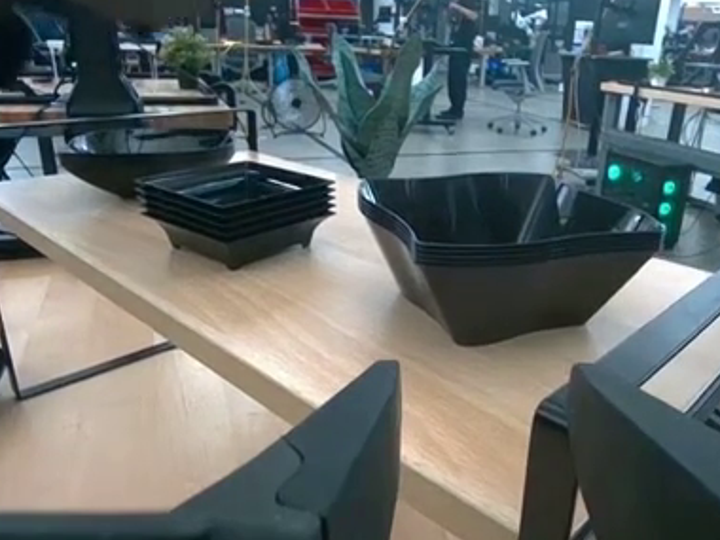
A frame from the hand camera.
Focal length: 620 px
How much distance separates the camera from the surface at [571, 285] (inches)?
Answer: around 7.6 in
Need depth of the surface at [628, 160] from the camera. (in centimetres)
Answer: around 323.7 cm
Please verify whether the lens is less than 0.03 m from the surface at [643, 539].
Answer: nope
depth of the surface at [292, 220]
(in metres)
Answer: around 0.290 m
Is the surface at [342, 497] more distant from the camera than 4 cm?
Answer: yep
